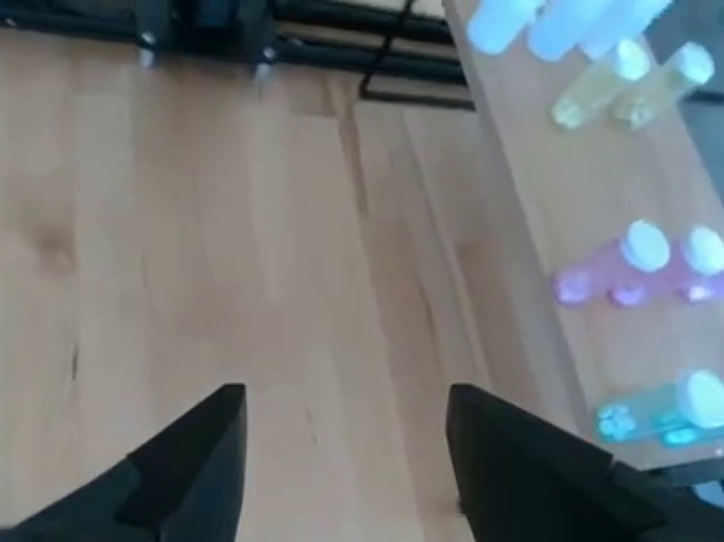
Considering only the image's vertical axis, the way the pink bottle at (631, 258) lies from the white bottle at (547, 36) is down.
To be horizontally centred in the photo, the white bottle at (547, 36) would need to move left.
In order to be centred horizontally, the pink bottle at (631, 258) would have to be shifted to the left.
